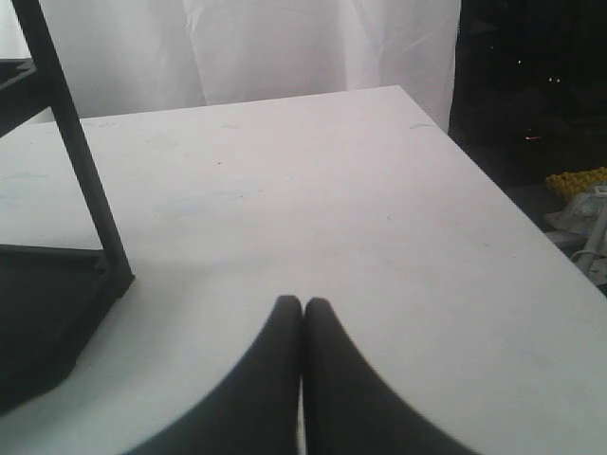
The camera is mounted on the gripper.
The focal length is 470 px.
[request] In three-dimensional space, how far apart are the surface at 294,56 and the surface at 497,266, in inches? Reply in plain English.
[reply] About 20.5 inches.
[request] In three-dimensional space, how far apart are the surface at 583,88 and the surface at 440,242, in inches? Reply in plain English.
[reply] About 51.3 inches.
[request] In three-dimensional space, how far apart are the surface at 235,389 and the surface at 109,121, in inches? Reply in plain English.
[reply] About 28.2 inches.
[request] Could you estimate how far the surface at 497,266 is from the camera, in inches? Reply in plain English.
[reply] It's about 14.8 inches away.
[request] I want to know how far the surface at 440,242 is from the camera. (in inches) Reply in plain English.
[reply] I'd estimate 16.0 inches.
[request] Could you check if the surface at 294,56 is closer to the camera than 20 inches?
[reply] no
[request] Range to the surface at 109,121, in inches? Reply in plain English.
[reply] It's about 28.2 inches away.
